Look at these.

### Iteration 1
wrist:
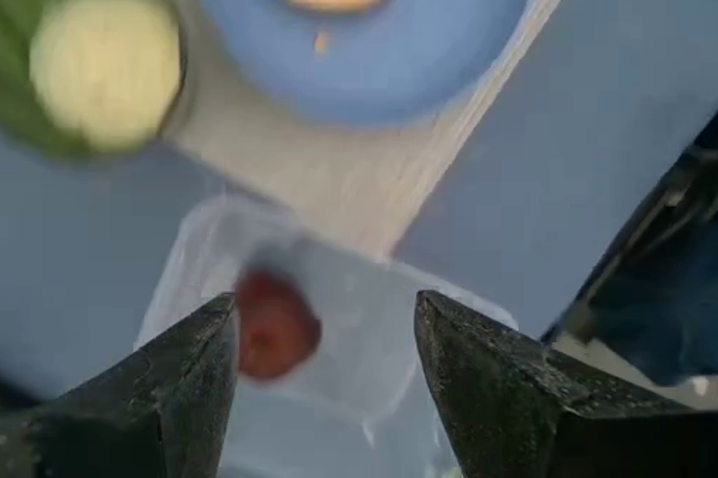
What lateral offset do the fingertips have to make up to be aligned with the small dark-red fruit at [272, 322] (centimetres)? Left by 2.4 cm.
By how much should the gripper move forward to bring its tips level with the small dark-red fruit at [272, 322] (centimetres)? 13.7 cm.

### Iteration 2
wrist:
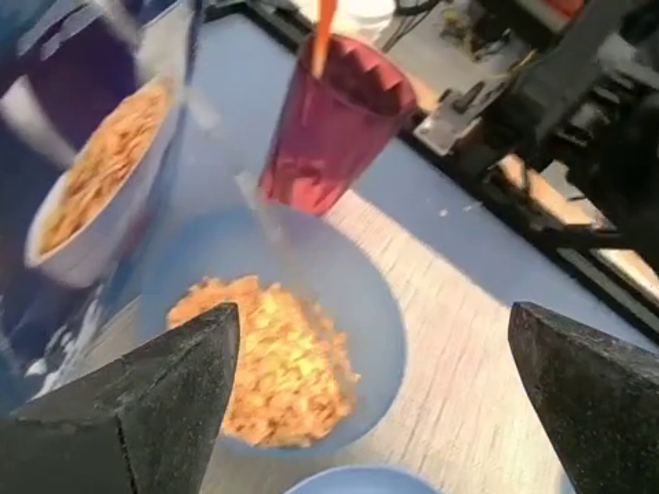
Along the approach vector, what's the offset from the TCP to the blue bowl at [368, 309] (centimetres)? 20.0 cm.
